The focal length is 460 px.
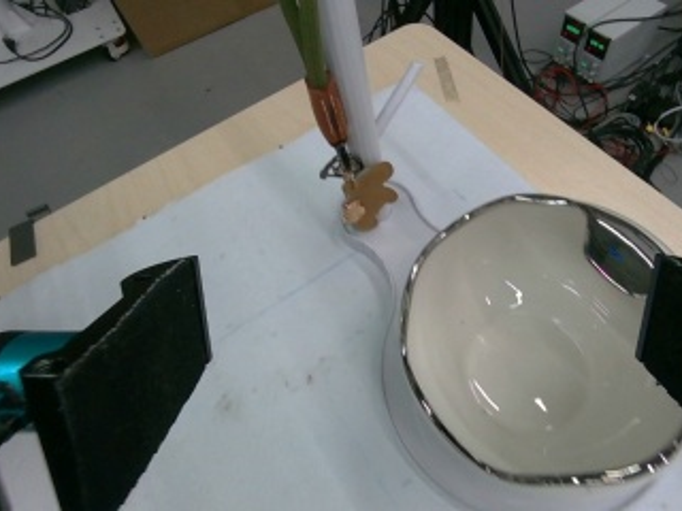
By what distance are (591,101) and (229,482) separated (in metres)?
1.31

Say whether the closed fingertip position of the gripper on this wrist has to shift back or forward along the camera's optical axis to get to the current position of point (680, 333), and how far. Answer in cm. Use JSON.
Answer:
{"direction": "back", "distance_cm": 3.5}

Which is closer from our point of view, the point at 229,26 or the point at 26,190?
the point at 26,190

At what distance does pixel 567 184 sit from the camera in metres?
0.35

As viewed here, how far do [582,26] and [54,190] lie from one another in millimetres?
1525

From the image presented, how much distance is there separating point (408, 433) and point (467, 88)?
0.32 m

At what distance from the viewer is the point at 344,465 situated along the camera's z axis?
26.6 cm

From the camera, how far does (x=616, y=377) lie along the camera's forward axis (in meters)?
0.21

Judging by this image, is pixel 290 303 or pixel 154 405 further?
pixel 290 303

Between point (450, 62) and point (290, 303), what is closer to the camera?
point (290, 303)

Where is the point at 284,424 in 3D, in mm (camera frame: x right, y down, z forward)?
(-34, 103, 284)

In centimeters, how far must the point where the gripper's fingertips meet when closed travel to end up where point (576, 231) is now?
13.1

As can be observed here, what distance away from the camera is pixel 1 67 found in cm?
159.0

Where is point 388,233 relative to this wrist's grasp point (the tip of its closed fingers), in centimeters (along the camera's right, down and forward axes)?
(1.7, -2.2, 21.3)

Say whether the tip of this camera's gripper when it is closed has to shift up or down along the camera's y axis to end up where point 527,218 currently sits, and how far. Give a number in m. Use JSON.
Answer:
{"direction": "up", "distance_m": 0.024}

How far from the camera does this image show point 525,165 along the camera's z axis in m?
0.37

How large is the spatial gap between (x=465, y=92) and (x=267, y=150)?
19.3 cm

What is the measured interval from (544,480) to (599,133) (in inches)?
45.58

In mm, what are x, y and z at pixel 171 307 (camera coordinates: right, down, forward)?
(-29, 9, 82)

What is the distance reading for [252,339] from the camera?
318mm

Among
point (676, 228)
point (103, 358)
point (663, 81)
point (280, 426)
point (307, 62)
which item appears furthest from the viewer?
point (663, 81)

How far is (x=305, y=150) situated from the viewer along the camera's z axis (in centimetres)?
39.9

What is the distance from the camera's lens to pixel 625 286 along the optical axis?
0.565 ft

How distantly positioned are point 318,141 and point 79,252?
0.22 meters

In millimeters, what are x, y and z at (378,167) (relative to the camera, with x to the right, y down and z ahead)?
(23, -54, 282)

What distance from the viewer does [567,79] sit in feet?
4.08

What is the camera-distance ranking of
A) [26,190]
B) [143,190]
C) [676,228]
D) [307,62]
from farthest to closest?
[26,190] → [143,190] → [676,228] → [307,62]
